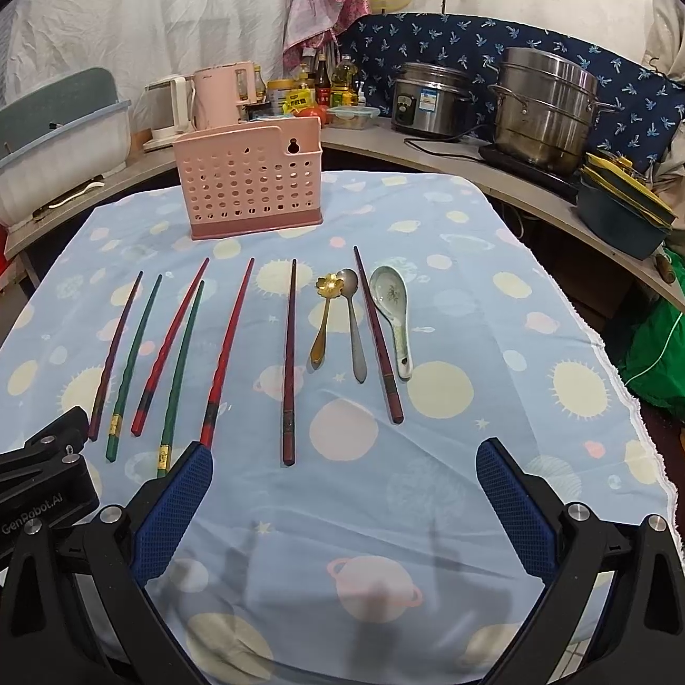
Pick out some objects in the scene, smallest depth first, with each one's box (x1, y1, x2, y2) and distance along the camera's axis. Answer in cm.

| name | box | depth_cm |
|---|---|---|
| green chopstick | [157, 281, 204, 478] | 20.0 |
| green chopstick | [106, 274, 162, 463] | 21.1 |
| red chopstick | [282, 259, 297, 466] | 21.3 |
| red chopstick | [200, 258, 254, 449] | 22.7 |
| red chopstick | [354, 246, 404, 424] | 23.1 |
| red chopstick | [131, 257, 209, 437] | 23.5 |
| white ceramic spoon | [370, 266, 413, 380] | 30.9 |
| gold flower spoon | [310, 273, 344, 369] | 31.6 |
| silver metal spoon | [337, 268, 367, 383] | 33.1 |
| pink plastic basket | [174, 117, 322, 240] | 35.1 |
| pink electric kettle | [192, 61, 257, 131] | 66.7 |
| silver rice cooker | [392, 62, 472, 138] | 73.1 |

